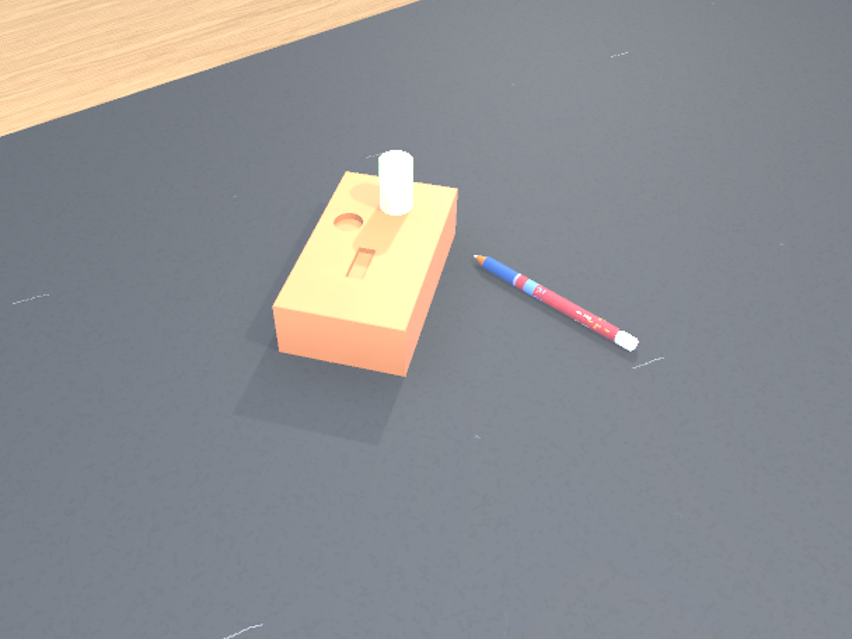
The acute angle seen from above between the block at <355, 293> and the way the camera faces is 13°.
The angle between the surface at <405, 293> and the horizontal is 0°.
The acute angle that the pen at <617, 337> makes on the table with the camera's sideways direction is 41°.
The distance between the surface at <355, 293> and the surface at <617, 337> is 6 inches.
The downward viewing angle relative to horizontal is 45°.
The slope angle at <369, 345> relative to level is 90°.
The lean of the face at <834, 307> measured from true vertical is 90°.
